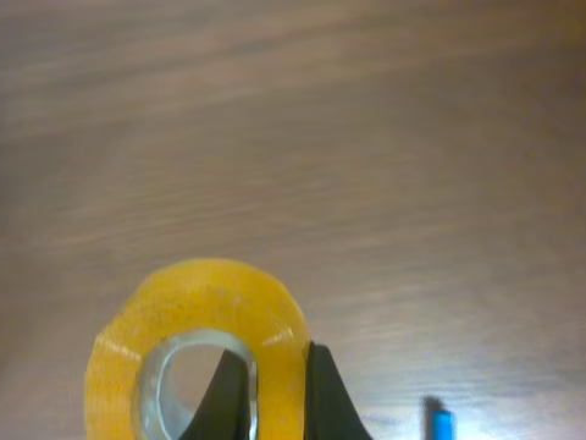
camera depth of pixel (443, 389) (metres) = 0.303
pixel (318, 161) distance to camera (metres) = 0.326
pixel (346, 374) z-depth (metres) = 0.302
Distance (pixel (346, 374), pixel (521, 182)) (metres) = 0.210
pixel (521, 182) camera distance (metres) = 0.329
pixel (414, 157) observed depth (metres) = 0.329
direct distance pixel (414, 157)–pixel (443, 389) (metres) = 0.182
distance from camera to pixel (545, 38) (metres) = 0.350
